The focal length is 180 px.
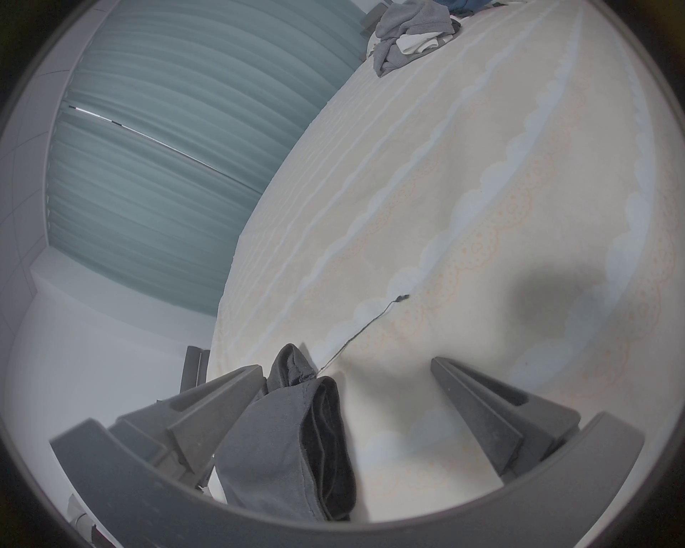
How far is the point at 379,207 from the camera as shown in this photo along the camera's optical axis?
0.15m

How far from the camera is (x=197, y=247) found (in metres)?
1.44

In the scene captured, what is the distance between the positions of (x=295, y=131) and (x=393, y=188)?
4.688 ft

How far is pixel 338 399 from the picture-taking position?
10.6 cm

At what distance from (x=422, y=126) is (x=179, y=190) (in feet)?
5.75

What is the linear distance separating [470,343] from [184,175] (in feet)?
5.86

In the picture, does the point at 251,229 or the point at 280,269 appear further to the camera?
the point at 251,229

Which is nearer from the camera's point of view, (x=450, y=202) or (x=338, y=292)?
(x=450, y=202)

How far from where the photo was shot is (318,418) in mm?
96

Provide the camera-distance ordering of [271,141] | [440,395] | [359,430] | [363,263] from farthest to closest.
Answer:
[271,141] > [363,263] > [359,430] > [440,395]

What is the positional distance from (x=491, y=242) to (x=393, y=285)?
0.06m

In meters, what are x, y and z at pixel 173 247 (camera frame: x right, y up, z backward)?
(-1.584, 0.254, -1.342)

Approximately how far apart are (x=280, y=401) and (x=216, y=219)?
1.70 metres

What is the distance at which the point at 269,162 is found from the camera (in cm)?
120.7

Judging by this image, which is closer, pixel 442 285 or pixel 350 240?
pixel 442 285

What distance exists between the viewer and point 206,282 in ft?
5.55

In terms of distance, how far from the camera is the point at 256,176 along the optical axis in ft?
4.09

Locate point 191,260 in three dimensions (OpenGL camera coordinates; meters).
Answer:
(-1.473, 0.143, -1.486)

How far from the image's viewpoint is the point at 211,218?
1.33 meters

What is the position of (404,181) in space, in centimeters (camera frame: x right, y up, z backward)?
(4.9, 7.5, -13.4)

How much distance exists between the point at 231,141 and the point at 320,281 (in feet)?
4.93

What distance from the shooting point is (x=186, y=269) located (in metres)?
1.52

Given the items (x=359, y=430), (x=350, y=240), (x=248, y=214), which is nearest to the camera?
(x=359, y=430)
